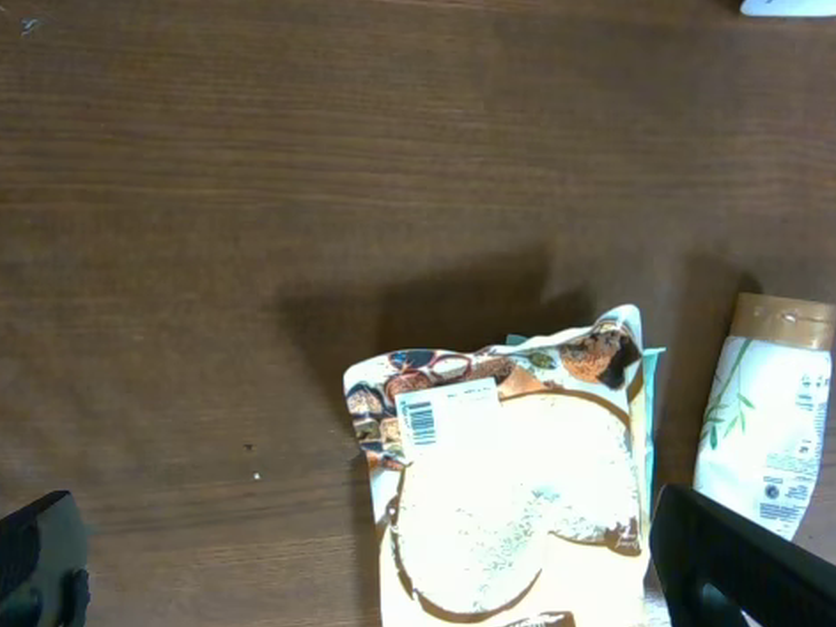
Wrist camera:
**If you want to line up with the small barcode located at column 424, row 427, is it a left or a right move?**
right

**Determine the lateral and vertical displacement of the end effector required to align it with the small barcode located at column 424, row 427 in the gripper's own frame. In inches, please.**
1.1 in to the right and 3.9 in down

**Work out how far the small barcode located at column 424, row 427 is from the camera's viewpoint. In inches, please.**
approx. 11.0 in

